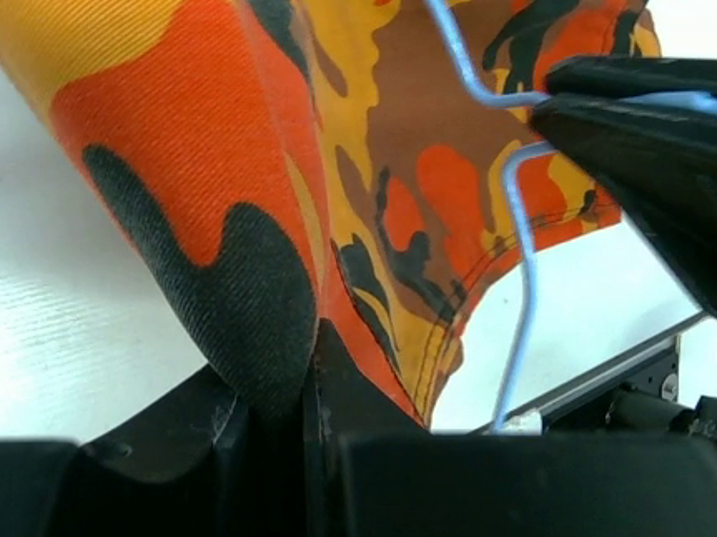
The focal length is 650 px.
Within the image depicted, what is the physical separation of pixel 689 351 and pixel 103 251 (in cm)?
59.2

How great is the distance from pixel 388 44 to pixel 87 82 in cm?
30.7

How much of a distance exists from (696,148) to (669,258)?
43 mm

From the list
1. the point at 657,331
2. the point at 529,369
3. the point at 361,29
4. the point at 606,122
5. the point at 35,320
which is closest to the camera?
the point at 606,122

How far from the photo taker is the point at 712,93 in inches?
5.65

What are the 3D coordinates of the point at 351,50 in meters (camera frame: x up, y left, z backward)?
(0.122, 0.004, -0.360)

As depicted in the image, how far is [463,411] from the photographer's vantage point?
0.488m

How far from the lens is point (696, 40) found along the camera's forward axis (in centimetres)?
58.8

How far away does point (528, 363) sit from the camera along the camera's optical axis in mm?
525

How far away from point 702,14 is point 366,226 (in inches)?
16.61

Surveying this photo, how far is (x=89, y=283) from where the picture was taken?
307mm

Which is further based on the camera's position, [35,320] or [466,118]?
[466,118]

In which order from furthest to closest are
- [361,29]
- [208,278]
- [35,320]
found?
[361,29], [35,320], [208,278]

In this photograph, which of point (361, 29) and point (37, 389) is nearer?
point (37, 389)

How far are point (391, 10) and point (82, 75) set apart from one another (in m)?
0.308

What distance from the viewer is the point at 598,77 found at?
0.510 ft

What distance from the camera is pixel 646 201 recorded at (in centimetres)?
16.5

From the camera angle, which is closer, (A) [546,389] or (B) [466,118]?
(B) [466,118]

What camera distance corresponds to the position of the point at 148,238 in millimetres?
93

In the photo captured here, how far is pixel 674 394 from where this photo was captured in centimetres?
65.0

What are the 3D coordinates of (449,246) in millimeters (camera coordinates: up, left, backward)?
(14, -58, -420)

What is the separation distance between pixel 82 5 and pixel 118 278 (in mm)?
242

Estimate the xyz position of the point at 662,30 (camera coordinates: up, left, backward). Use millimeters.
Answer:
(200, -255, -554)
